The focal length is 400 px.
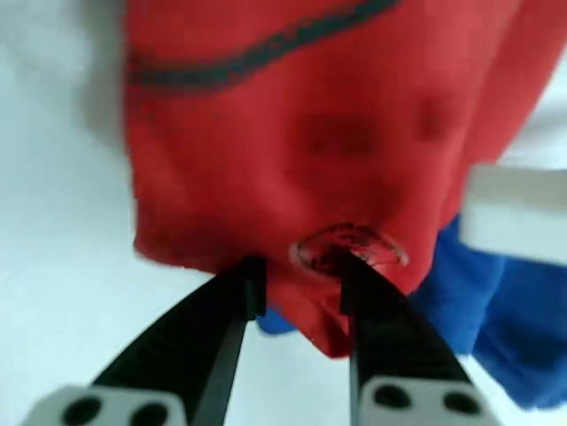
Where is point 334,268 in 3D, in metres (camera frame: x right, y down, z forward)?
(0.016, 0.018, 0.130)

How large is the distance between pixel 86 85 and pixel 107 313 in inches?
3.66

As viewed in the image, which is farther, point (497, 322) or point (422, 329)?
point (497, 322)

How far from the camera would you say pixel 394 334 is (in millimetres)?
93

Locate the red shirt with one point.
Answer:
[301, 133]

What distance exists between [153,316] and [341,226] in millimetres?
96

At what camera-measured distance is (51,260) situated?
0.164 m

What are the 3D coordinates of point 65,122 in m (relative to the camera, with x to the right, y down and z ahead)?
(-0.079, -0.033, 0.145)

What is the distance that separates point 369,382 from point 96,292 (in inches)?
5.17

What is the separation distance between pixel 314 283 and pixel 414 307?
37 millimetres

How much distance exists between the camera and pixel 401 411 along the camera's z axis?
70 mm

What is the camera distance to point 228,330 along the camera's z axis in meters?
0.098

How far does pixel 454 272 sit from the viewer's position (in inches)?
5.24

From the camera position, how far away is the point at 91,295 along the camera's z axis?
16.9cm

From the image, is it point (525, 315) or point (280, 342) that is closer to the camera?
point (525, 315)

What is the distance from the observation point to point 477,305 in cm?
13.6

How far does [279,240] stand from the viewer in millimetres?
125

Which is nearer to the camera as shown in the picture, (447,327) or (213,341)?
(213,341)
